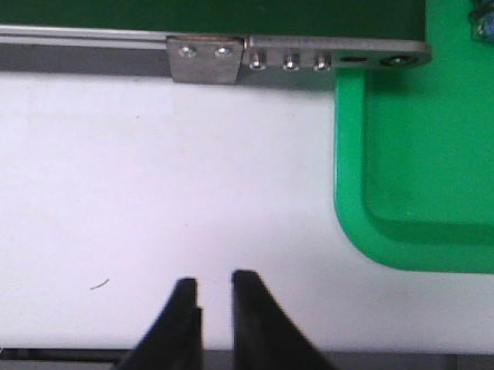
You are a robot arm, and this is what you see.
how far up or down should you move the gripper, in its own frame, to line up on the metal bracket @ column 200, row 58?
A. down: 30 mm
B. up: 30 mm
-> B. up: 30 mm
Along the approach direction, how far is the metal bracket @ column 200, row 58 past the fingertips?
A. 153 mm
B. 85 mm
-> A. 153 mm
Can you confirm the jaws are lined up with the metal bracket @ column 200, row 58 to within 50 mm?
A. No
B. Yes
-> B. Yes
